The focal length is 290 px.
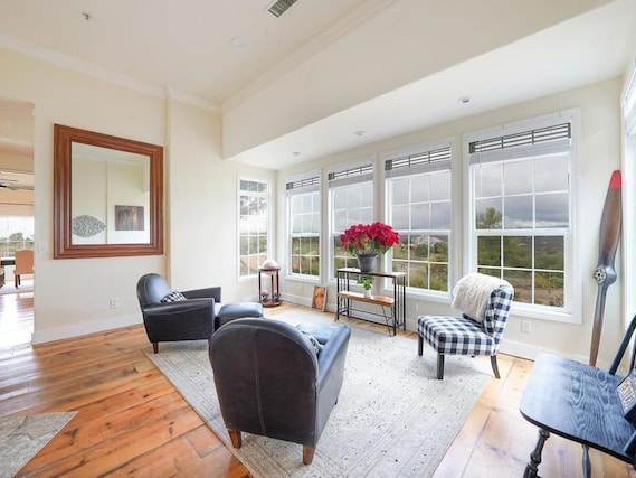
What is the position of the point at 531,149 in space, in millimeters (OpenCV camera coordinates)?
(2116, -888, 2911)

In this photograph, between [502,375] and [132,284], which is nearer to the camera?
[502,375]

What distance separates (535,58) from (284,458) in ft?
10.6

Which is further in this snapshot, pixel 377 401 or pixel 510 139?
pixel 510 139

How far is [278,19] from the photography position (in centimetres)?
283

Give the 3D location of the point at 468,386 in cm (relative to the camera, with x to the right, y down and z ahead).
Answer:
(124, 121, 240)

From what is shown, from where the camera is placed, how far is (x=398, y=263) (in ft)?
13.2

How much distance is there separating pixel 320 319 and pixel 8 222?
30.1ft

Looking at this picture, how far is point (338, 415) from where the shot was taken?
6.54 ft

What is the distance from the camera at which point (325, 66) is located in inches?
123

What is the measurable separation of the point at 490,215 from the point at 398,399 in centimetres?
220

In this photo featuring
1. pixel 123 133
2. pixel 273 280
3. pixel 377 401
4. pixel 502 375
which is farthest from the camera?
pixel 273 280

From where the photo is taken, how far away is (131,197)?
402 cm

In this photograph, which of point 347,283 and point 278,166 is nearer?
point 347,283

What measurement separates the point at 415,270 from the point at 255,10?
338cm

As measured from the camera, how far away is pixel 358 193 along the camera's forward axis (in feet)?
14.7

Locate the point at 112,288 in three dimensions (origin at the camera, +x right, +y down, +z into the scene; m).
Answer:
(-2.79, 0.67, 3.85)

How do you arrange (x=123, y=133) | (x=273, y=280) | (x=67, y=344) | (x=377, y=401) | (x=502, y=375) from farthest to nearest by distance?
(x=273, y=280) > (x=123, y=133) > (x=67, y=344) > (x=502, y=375) > (x=377, y=401)

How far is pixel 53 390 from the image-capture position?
232 cm

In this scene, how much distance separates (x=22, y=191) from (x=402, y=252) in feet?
32.5

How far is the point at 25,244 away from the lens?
797 centimetres

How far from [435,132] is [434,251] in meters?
1.45

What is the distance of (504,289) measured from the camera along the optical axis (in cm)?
249
